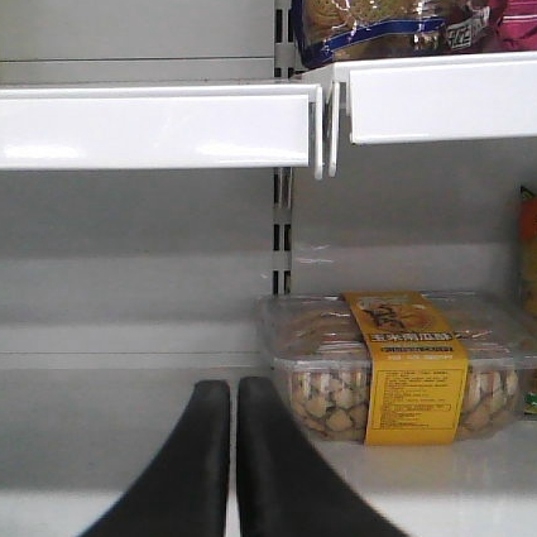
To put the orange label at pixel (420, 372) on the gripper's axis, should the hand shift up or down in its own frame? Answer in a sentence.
To aim directly at the orange label at pixel (420, 372), the end effector must shift, in its own frame, down.

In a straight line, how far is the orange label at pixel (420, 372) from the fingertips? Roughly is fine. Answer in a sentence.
The Euclidean distance from the gripper fingertips to the orange label at pixel (420, 372) is 16 in.

